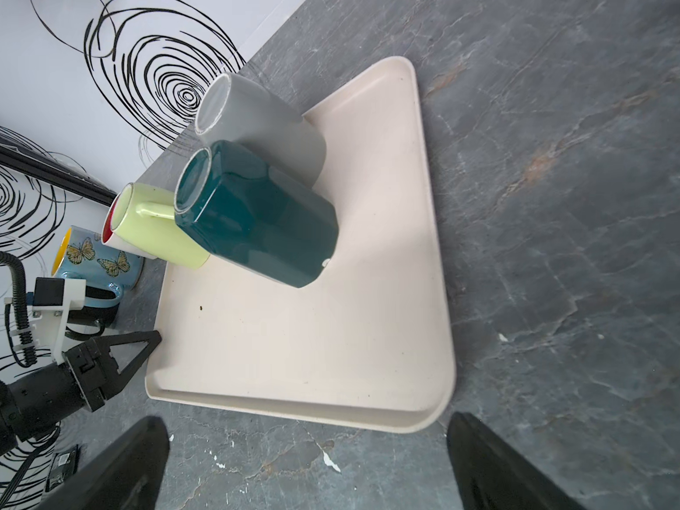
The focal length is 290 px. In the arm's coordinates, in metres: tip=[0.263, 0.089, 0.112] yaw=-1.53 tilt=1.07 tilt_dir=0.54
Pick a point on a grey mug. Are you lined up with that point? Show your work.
Grey mug: at (259, 122)
Spot straight below the gripper: (424, 418)
Offset right in the picture ≈ -0.080 m
Offset up in the picture ≈ 0.207 m
Picture right, in the arm's axes = (cos(yaw), sin(yaw)) = (cos(-1.53), sin(-1.53)) = (0.041, -0.999)
Picture up, in the arm's axes = (-sin(yaw), cos(yaw)) = (0.999, 0.041)
Move = offset right · picture right + offset up · picture up = -0.080 · (0.041, -0.999) + 0.207 · (0.999, 0.041) = (0.204, 0.088) m
New position = tip + move = (0.263, 0.089) + (0.204, 0.088) = (0.467, 0.177) m
Distance to move = √(0.204² + 0.088²) = 0.222 m
Lined up (within 0.02 m)? 0.222 ≥ 0.02, so no
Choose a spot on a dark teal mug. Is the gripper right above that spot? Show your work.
Dark teal mug: at (259, 218)
Spot straight below the gripper: (424, 418)
Offset right in the picture ≈ -0.069 m
Offset up in the picture ≈ 0.116 m
Picture right, in the arm's axes = (cos(yaw), sin(yaw)) = (cos(-1.53), sin(-1.53)) = (0.041, -0.999)
Picture up, in the arm's axes = (-sin(yaw), cos(yaw)) = (0.999, 0.041)
Move = offset right · picture right + offset up · picture up = -0.069 · (0.041, -0.999) + 0.116 · (0.999, 0.041) = (0.113, 0.074) m
New position = tip + move = (0.263, 0.089) + (0.113, 0.074) = (0.376, 0.163) m
Distance to move = √(0.113² + 0.074²) = 0.135 m
Lined up (within 0.02 m)? 0.135 ≥ 0.02, so no
